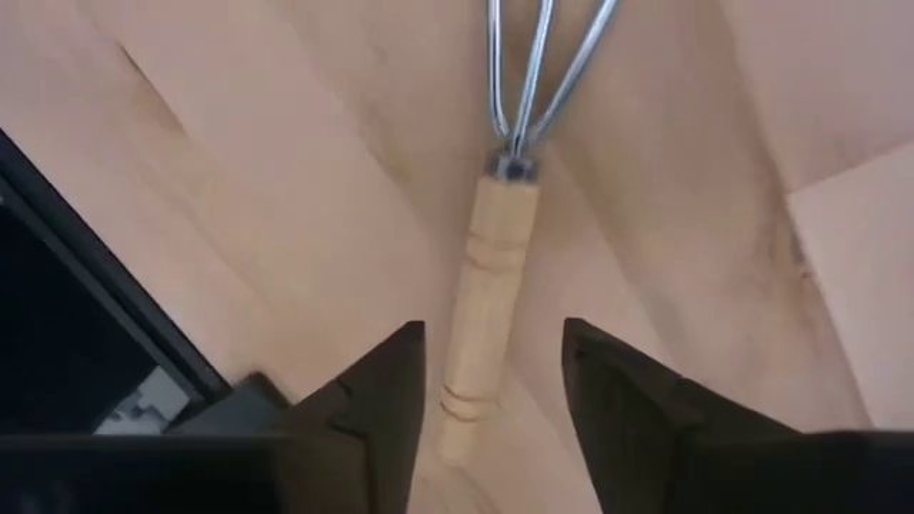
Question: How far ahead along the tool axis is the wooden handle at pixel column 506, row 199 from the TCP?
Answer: Around 23 mm.

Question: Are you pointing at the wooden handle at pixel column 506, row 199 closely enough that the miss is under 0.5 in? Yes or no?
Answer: No.

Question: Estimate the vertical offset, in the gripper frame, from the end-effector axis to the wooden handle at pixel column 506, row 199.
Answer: 28 mm up.

